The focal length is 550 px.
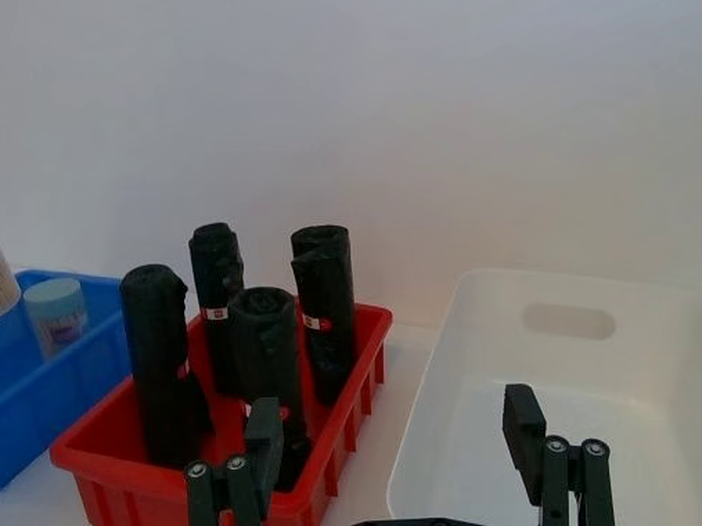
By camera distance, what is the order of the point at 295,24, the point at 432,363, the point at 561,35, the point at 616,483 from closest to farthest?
the point at 432,363 → the point at 616,483 → the point at 561,35 → the point at 295,24

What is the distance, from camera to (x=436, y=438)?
1.330ft

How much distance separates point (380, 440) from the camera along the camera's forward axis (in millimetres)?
460

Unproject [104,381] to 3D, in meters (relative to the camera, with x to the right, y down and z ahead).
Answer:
(-0.227, 0.109, 0.518)

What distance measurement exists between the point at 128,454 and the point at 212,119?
1.139 ft

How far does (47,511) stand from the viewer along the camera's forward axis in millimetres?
409

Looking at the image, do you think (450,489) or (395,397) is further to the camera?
(395,397)

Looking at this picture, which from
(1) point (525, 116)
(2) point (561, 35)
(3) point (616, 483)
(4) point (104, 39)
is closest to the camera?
(3) point (616, 483)

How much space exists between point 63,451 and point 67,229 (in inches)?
17.75

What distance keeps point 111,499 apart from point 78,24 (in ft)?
1.62

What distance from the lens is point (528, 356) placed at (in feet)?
1.63

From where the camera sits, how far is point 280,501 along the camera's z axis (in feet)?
1.07

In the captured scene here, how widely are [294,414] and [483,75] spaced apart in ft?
1.10

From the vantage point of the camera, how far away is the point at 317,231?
447mm

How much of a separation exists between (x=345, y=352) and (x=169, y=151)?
0.33 m

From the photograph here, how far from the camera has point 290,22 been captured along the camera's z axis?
20.56 inches

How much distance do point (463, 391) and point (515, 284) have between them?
0.352 ft

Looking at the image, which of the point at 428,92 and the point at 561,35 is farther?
the point at 428,92

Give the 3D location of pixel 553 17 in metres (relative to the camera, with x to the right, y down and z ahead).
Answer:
(0.172, -0.210, 0.445)

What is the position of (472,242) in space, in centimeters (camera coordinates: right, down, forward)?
(12.7, -2.1, 56.0)

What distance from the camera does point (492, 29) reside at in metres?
0.47

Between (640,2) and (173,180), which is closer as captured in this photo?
(640,2)

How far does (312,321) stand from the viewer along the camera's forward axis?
1.501 feet
